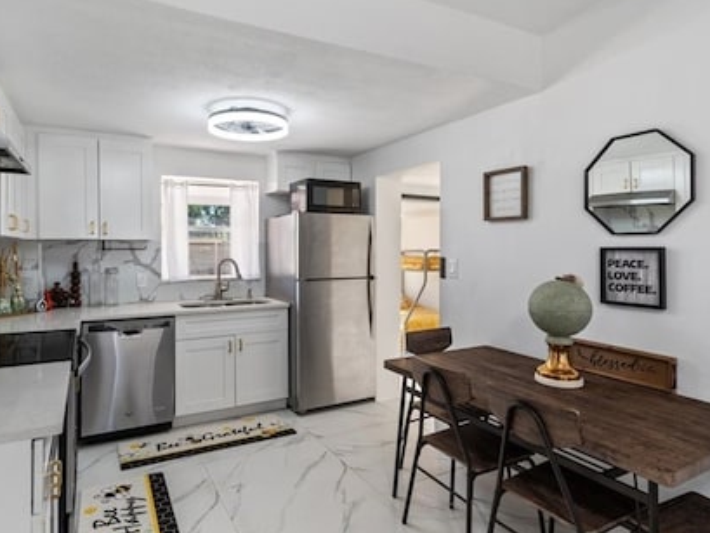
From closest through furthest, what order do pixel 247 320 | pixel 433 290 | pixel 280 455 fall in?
1. pixel 280 455
2. pixel 247 320
3. pixel 433 290

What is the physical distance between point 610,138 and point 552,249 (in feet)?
1.96

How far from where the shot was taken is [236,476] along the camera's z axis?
2648 millimetres

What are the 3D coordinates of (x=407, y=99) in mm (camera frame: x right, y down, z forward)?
(296, -970, 2691)

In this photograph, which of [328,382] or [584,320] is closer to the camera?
[584,320]

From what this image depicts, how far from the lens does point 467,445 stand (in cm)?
214

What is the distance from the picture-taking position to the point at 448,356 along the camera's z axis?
257 centimetres

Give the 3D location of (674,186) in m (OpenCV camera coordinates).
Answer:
(1.30, -0.33, 1.94)

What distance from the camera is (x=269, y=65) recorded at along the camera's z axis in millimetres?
2153

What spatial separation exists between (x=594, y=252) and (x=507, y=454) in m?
1.03

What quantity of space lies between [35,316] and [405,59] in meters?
2.88

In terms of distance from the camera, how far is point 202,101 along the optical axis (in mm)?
2667

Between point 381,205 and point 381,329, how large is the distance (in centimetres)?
106

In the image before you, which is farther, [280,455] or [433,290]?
[433,290]

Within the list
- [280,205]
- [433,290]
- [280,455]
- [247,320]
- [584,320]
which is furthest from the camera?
[433,290]

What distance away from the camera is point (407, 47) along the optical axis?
6.82 feet

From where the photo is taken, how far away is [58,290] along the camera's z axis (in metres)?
3.43

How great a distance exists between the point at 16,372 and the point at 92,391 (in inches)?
56.9

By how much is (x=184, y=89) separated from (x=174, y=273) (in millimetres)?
1908

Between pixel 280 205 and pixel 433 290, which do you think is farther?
pixel 433 290

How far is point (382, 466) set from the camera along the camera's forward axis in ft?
9.27

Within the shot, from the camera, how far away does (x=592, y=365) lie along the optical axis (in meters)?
2.23

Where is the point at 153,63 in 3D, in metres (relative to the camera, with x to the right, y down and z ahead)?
(-0.94, -0.95, 2.11)
